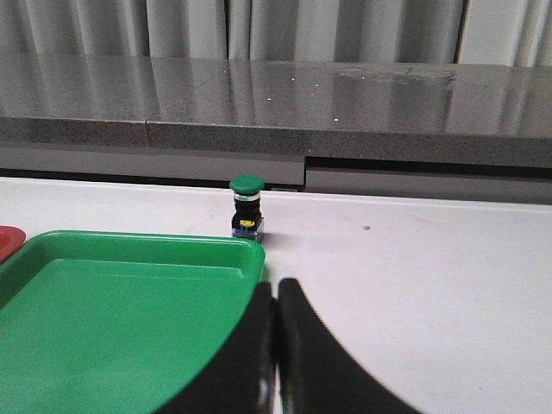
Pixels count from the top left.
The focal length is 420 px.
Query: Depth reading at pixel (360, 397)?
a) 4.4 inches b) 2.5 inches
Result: b
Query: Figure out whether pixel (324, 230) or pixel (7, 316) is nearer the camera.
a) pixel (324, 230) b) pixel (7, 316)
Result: b
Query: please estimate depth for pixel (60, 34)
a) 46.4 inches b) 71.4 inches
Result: a
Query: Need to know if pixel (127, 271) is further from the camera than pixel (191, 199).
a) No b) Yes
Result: a
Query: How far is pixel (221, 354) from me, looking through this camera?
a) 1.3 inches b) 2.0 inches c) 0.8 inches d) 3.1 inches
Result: d
